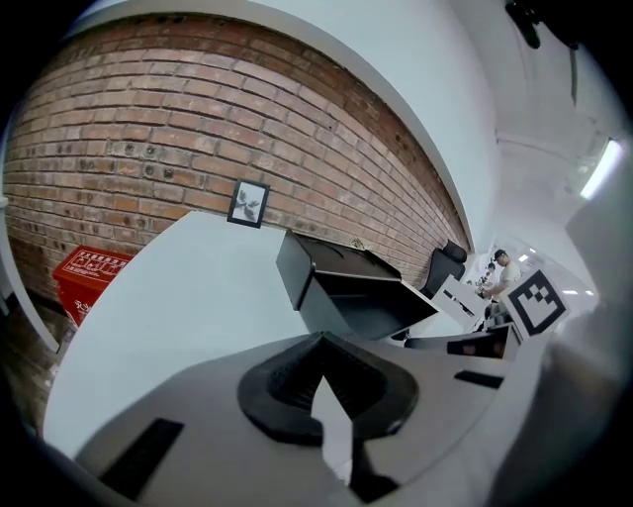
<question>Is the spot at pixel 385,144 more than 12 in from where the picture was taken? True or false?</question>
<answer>True.</answer>
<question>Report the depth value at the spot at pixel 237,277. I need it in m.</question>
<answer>About 0.222 m.</answer>
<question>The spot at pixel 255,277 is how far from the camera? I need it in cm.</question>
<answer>About 24.3 cm.</answer>
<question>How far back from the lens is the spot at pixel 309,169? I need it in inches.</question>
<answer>About 19.9 in.</answer>
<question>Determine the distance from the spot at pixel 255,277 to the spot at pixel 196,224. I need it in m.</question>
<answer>About 0.256 m.</answer>
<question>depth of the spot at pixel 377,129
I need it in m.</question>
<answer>About 0.520 m.</answer>
